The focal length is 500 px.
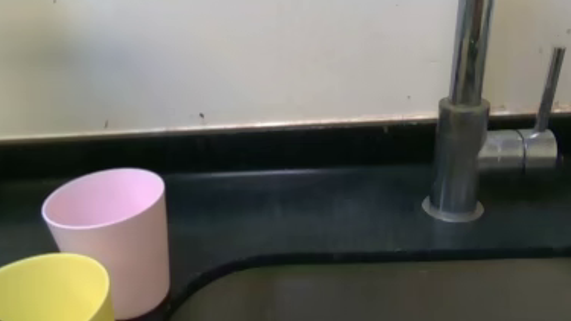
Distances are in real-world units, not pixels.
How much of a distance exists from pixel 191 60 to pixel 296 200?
0.546 ft

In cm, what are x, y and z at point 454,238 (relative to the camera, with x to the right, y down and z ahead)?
(13.1, 6.1, 39.4)

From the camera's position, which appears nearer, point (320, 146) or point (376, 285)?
point (376, 285)

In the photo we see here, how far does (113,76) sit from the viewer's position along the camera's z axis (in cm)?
48.2

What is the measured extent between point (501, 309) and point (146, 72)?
1.229 feet

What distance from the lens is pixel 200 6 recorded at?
17.95 inches

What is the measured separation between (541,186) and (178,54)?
1.159ft

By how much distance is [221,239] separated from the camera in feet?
1.330

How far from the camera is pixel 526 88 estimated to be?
494 millimetres

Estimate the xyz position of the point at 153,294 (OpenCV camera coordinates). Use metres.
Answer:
(-0.089, 0.090, 0.325)

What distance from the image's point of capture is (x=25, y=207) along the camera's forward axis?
47.0cm

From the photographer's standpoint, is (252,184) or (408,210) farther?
(252,184)

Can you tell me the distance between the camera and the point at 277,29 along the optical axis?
46.4cm

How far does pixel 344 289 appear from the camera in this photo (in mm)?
387

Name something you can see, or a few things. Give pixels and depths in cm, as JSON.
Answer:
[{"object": "pink cup", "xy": [111, 236], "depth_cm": 28.5}]

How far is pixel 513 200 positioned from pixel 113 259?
0.335m

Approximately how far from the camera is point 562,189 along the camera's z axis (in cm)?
45.1

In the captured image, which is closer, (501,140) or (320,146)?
(501,140)
